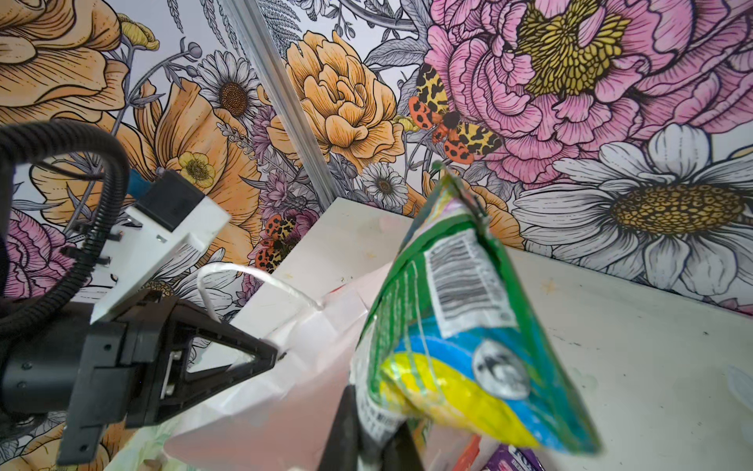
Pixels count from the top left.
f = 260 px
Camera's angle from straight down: 44°
